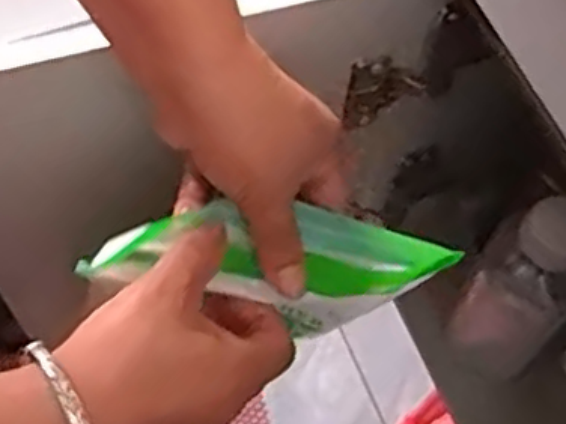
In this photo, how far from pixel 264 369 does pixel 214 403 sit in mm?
31

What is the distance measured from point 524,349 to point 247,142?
0.36m

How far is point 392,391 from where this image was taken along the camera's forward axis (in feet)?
3.26

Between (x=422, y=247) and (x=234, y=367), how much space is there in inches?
3.90

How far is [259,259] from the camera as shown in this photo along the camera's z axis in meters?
0.39

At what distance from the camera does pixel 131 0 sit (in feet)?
1.06

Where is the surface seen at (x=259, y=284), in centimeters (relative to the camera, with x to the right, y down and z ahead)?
(-1.1, 3.3, 40.6)

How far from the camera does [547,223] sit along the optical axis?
1.665 ft

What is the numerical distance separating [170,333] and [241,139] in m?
0.08

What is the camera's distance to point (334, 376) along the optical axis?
39.69 inches

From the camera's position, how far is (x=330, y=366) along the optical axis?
1.01m

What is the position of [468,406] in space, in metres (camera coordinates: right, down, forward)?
(0.130, 0.137, 0.630)

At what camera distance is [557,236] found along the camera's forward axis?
0.50 m

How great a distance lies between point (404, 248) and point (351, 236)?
0.02 metres

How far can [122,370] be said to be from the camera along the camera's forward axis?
1.106ft

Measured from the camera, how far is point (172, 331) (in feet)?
1.14

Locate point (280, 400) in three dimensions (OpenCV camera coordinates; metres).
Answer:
(-0.003, 0.212, 1.001)

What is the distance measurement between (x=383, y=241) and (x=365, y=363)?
63.6 centimetres
